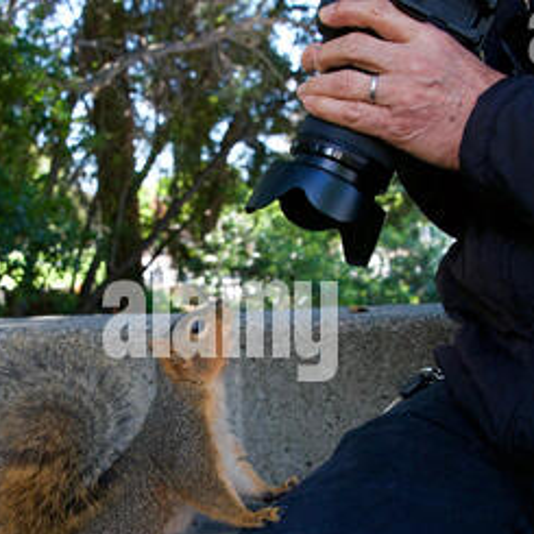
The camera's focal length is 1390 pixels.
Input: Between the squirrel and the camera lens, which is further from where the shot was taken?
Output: squirrel
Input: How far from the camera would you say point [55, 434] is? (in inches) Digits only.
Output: 46.5
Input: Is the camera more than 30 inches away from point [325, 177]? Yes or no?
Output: yes
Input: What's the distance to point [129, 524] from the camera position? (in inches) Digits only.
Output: 46.1
